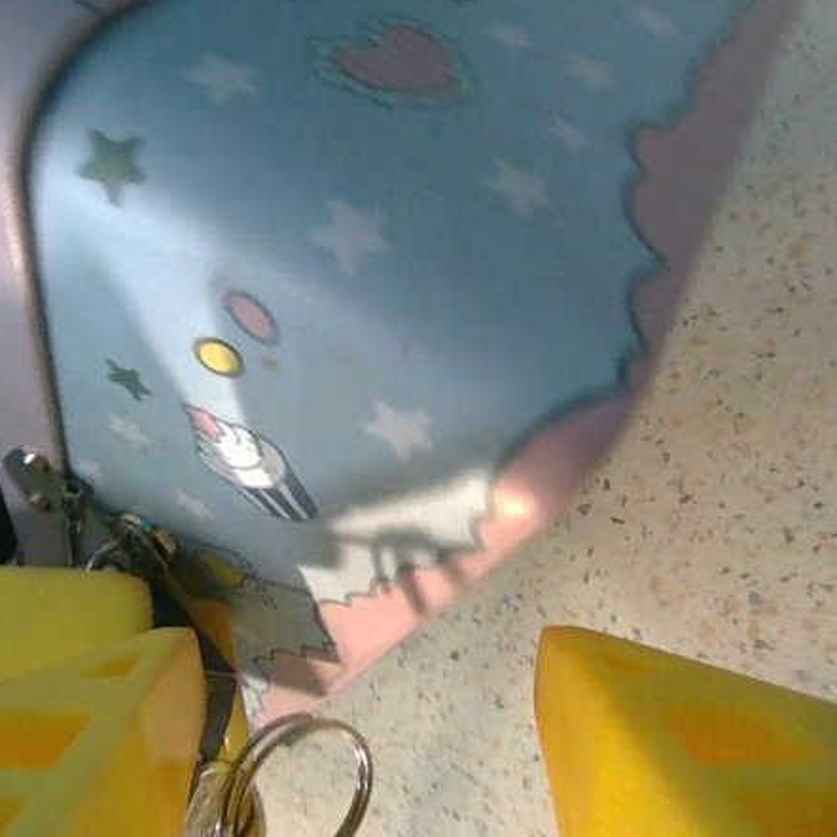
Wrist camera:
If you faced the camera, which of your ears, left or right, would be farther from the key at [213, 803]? Left
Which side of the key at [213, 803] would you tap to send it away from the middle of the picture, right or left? Right
